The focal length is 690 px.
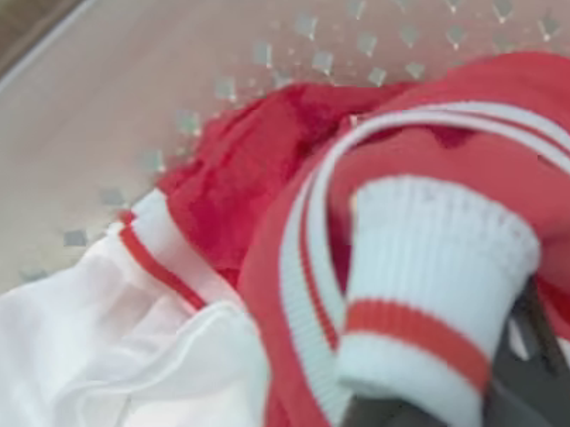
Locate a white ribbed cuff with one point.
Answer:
(428, 300)

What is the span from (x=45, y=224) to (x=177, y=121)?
37mm

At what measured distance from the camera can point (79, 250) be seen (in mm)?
179

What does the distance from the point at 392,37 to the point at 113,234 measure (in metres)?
0.086

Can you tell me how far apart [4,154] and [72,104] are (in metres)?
0.016

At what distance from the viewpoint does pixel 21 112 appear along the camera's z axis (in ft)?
0.482

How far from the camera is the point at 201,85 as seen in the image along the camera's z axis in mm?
173

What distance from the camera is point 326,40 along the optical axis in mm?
179

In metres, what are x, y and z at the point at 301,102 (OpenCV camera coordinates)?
(0.005, -0.029, 0.187)

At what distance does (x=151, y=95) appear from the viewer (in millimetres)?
165

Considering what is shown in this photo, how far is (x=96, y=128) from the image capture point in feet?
0.525

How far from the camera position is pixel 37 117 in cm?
15.0

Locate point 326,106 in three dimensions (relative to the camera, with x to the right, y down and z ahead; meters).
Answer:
(0.012, -0.029, 0.188)

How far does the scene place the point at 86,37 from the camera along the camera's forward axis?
14.7 cm
